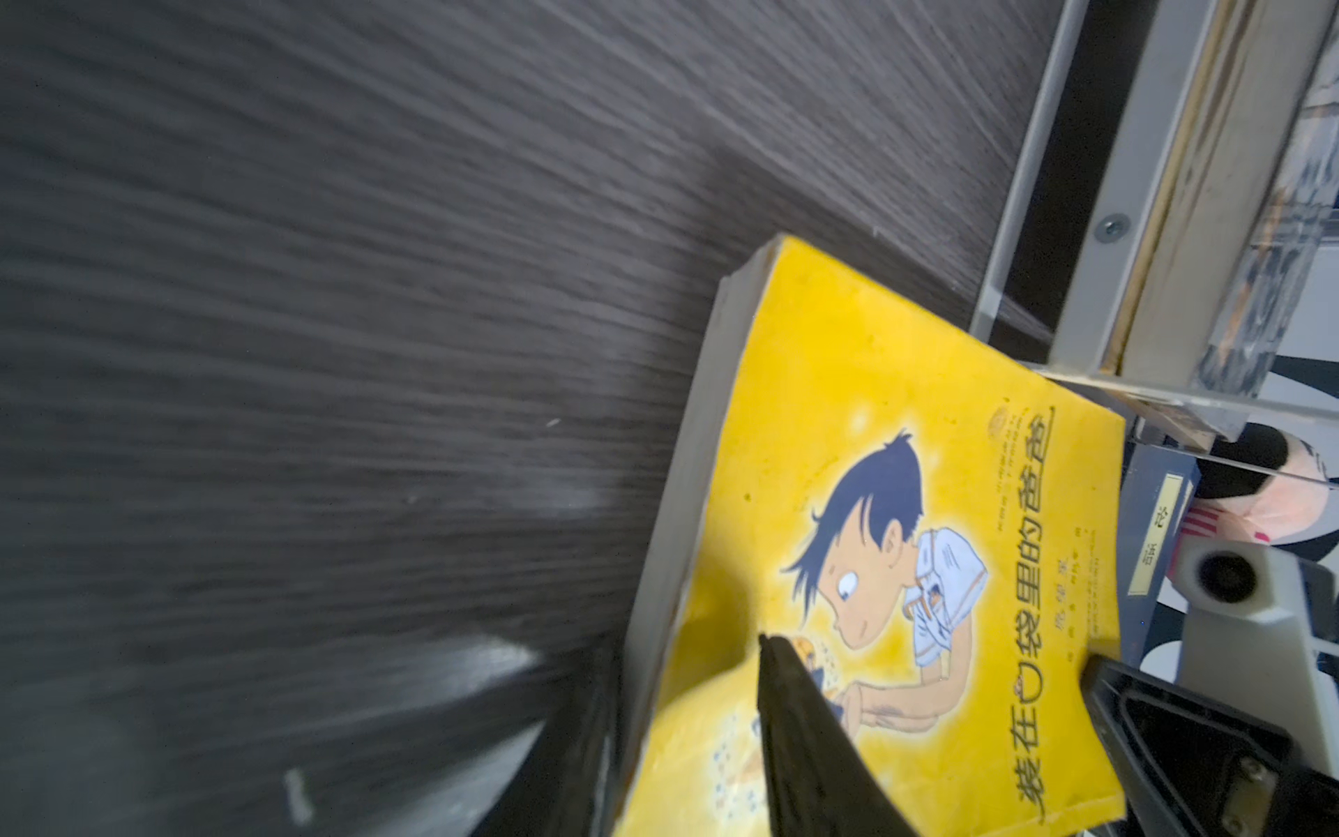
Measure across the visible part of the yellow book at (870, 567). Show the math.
Real size ≈ 8.0 cm
Edge pixels: (870, 280), (870, 771)
Apparent size = 771 − 280 = 491 px
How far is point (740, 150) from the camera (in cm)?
8.9
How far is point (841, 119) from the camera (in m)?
0.10
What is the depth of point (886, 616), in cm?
12.1
